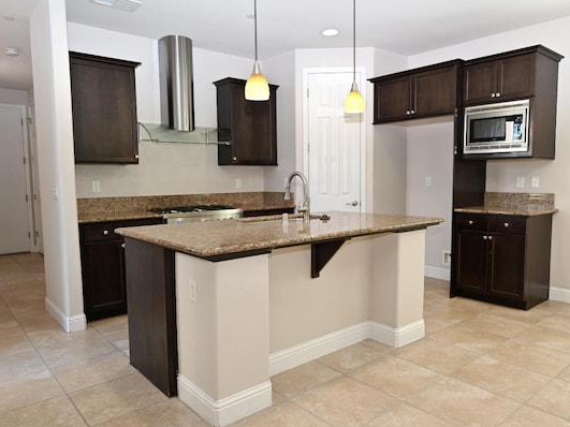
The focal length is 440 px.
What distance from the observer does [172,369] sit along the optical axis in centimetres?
251

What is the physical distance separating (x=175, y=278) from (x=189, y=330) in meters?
0.30

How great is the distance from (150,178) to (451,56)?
3.72 meters

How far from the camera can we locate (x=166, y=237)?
238 centimetres

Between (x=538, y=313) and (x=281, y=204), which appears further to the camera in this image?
(x=281, y=204)

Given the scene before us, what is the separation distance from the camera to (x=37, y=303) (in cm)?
452

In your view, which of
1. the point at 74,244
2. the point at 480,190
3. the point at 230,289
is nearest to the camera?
the point at 230,289

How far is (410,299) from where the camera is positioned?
10.8ft

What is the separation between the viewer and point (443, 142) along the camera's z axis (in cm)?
513

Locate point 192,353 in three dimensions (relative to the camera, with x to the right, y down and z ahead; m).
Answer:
(-0.50, 0.76, 2.39)

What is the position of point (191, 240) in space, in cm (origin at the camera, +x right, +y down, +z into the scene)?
(-48, 14, 226)

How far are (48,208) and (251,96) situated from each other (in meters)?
2.19

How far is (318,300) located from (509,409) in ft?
4.26

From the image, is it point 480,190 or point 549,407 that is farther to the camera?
point 480,190

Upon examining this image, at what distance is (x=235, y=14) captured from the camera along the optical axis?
4062mm

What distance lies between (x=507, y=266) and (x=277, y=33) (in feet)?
10.8

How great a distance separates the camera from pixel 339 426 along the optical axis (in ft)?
7.17

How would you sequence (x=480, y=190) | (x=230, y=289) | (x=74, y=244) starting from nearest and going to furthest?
(x=230, y=289)
(x=74, y=244)
(x=480, y=190)

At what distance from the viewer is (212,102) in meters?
5.26

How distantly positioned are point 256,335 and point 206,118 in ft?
11.4

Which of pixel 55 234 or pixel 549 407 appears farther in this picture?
pixel 55 234

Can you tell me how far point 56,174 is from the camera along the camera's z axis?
364 cm

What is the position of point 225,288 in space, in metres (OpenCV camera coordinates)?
(-0.29, 0.37, 2.18)
